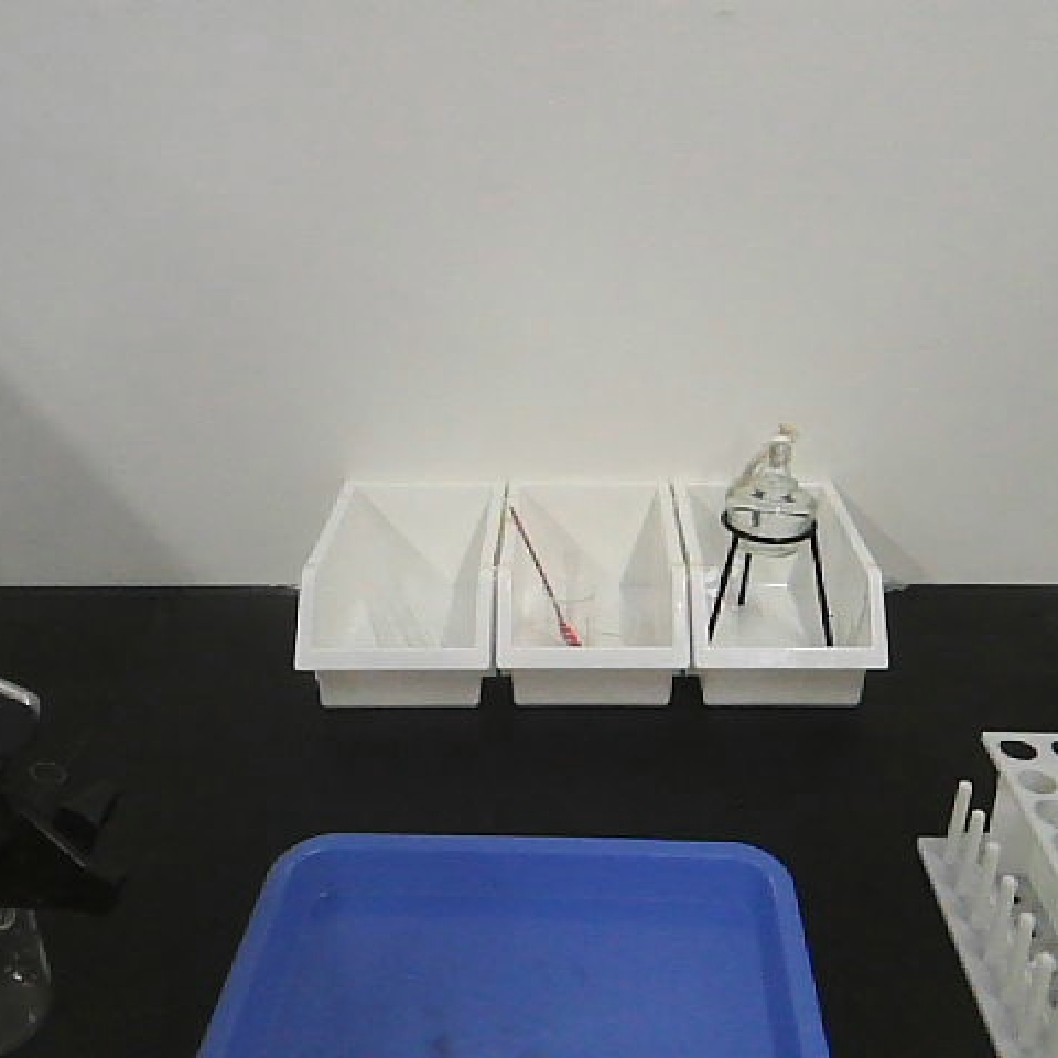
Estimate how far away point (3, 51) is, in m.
0.884
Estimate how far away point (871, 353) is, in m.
0.990
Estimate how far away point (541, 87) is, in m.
0.900
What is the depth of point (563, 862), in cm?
70.6
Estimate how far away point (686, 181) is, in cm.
93.0
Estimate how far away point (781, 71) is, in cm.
89.6
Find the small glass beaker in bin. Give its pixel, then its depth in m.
(576, 618), 0.989 m
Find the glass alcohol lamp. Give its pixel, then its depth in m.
(768, 505), 0.939 m
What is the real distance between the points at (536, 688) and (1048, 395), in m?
0.554
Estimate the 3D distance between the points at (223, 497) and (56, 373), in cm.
18.5
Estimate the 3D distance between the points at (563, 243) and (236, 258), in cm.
29.0
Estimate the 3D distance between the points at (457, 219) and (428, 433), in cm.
20.0
